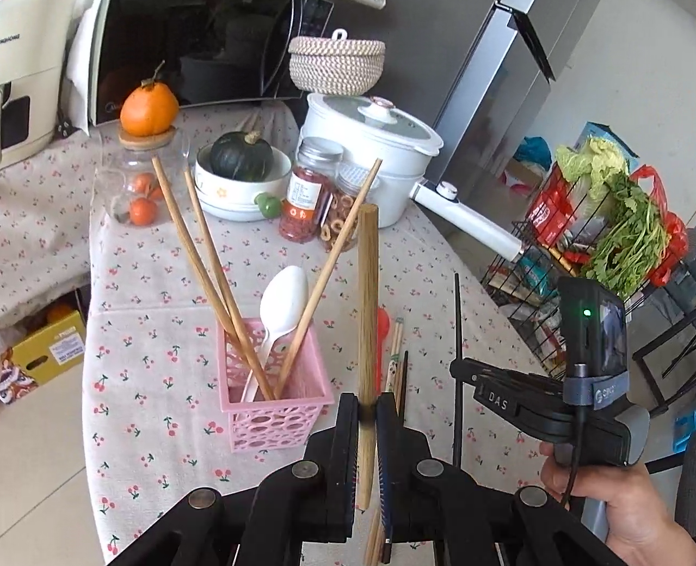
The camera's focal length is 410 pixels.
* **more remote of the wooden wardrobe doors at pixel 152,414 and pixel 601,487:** Not found.
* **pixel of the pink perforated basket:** 269,387
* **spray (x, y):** Not in the image.
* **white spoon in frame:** 1.
